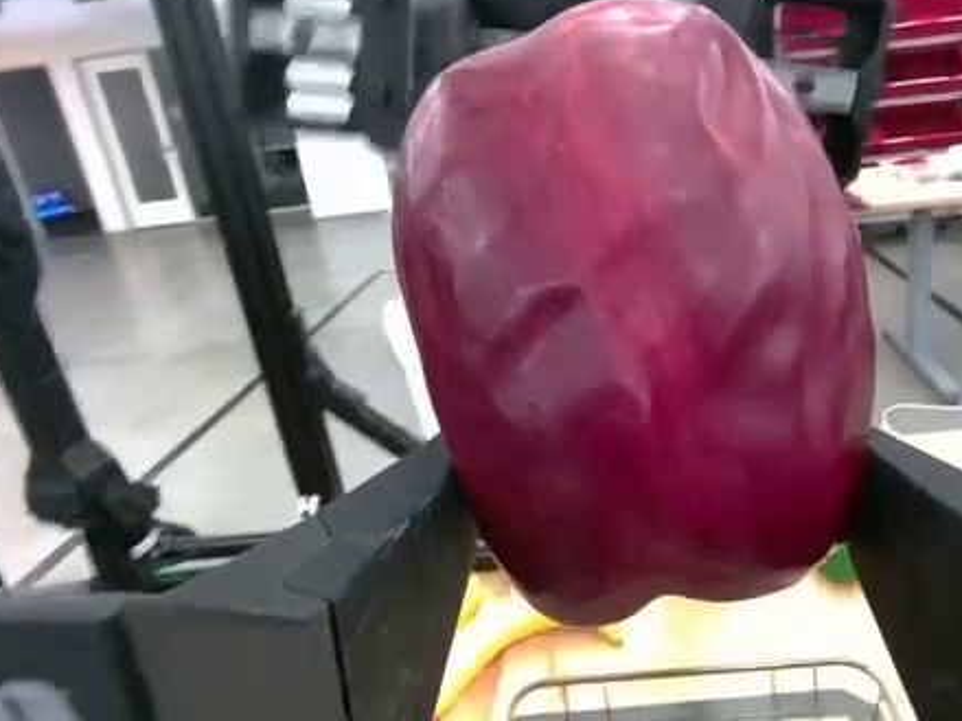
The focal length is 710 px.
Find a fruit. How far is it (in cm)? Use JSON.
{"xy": [632, 253], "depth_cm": 8.1}
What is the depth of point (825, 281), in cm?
8.6
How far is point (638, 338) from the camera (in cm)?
8.0
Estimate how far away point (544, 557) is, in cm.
8.9
